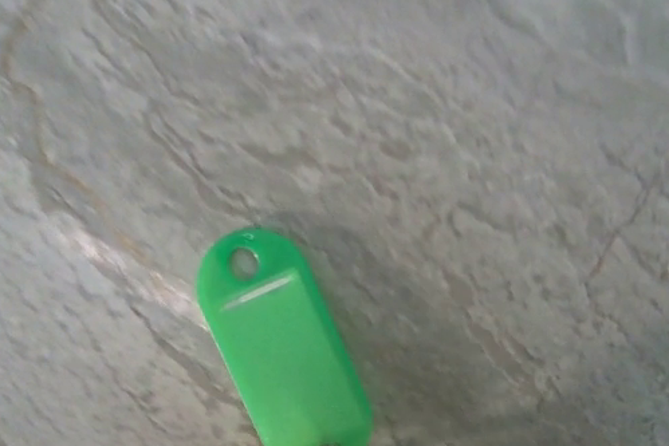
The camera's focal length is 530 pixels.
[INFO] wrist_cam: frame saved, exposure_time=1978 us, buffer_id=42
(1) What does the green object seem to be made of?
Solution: It seems to be made of plastic.
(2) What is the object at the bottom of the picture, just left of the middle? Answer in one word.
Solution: Tag
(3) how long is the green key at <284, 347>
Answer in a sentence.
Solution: Along its longest axis, the green key at <284, 347> measures 4.3 cm.
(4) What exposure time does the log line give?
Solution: 1978 us
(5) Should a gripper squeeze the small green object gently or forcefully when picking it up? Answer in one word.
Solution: Gently
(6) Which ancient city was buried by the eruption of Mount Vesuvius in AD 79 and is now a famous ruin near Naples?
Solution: Pompeii
